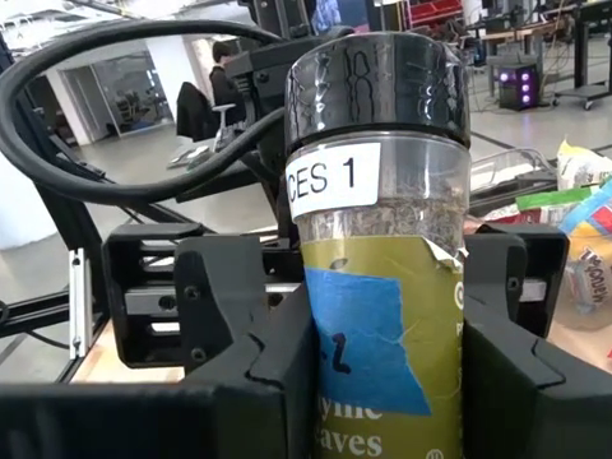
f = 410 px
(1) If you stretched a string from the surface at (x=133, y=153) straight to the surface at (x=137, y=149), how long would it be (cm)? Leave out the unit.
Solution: 10.0
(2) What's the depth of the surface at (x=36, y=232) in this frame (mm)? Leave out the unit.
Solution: 3921
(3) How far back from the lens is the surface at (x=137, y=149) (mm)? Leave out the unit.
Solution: 4921
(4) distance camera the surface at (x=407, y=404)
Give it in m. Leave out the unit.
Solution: 0.074
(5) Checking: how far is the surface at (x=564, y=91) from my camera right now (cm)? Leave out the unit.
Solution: 458.0
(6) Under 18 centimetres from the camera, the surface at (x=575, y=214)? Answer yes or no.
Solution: no
